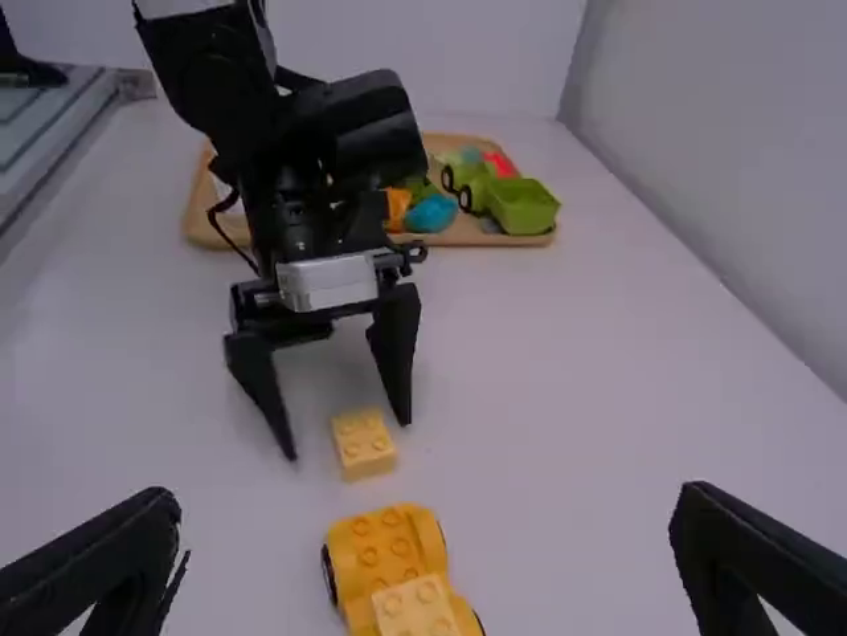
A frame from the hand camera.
- Leaving out the nearer of the green vehicle at (519, 202) and the small yellow plastic block at (363, 443) to the camera, is the small yellow plastic block at (363, 443) the one left?
- No
- If the small yellow plastic block at (363, 443) were pulled directly toward the green vehicle at (519, 202), would it move to the right or left in the image?
- Right
- Suppose the green vehicle at (519, 202) and the small yellow plastic block at (363, 443) were aligned directly in front of the lens, one behind the other. Which would hide the other, the small yellow plastic block at (363, 443) or the green vehicle at (519, 202)?
- The small yellow plastic block
- If a scanner bar swept this photo starting at its right side, which would it pass over sooner, the green vehicle at (519, 202) or the small yellow plastic block at (363, 443)?
- The green vehicle
